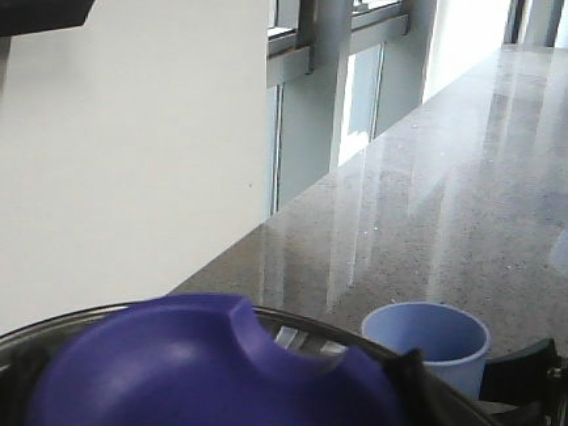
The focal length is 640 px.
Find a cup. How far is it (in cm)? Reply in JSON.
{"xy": [424, 340], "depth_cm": 49.0}
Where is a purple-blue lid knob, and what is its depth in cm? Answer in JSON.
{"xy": [209, 424], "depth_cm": 9.5}
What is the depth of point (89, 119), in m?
0.525
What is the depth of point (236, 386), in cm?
9.9
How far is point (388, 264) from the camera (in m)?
0.752
